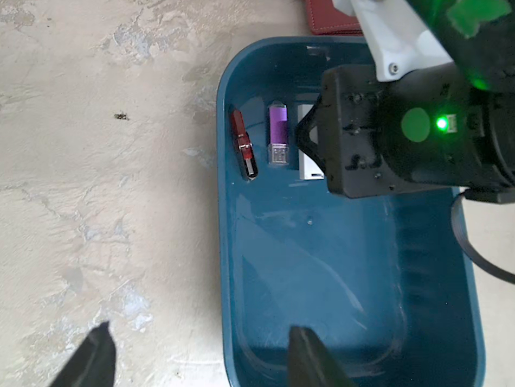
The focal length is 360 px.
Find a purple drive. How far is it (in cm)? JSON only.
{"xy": [278, 132], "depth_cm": 31.1}
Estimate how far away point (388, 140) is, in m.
0.18
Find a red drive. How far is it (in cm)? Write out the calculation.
Position in the image: (243, 145)
Opposite edges: (233, 110), (252, 179)
Span in pixels = √((252 - 233)² + (179 - 110)²) = 72 px
True span ≈ 5.6 cm
Depth = focal length · true span / span in pixels = 360 · 5.6 / 72 = 28.0 cm
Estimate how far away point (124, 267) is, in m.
0.29
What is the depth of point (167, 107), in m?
0.32
